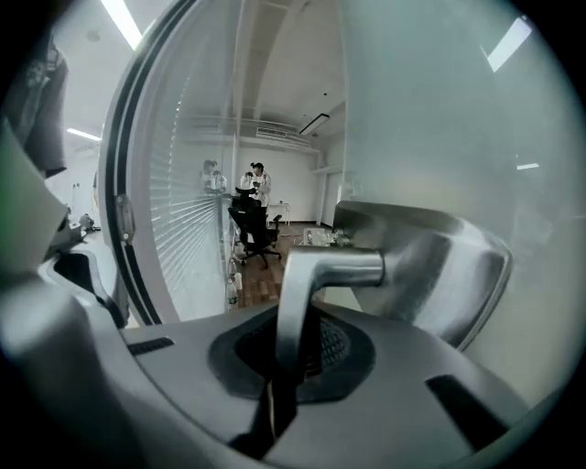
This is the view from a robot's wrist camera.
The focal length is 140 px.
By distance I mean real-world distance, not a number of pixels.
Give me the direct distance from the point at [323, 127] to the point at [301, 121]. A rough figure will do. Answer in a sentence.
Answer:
The straight-line distance between the point at [323, 127] and the point at [301, 121] is 0.7 m.
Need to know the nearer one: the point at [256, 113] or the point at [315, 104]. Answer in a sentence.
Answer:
Between the point at [315, 104] and the point at [256, 113], the nearer to the camera turns out to be the point at [315, 104].
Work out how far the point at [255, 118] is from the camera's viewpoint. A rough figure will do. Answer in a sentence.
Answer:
The camera's distance to the point at [255, 118] comes out to 3.5 m.
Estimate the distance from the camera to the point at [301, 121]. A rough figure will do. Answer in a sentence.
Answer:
The distance between the lens and the point at [301, 121] is 3.6 m.
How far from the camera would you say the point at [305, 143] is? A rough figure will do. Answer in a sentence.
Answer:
In camera coordinates, the point at [305, 143] has a depth of 4.5 m.
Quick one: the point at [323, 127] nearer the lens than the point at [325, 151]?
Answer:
Yes
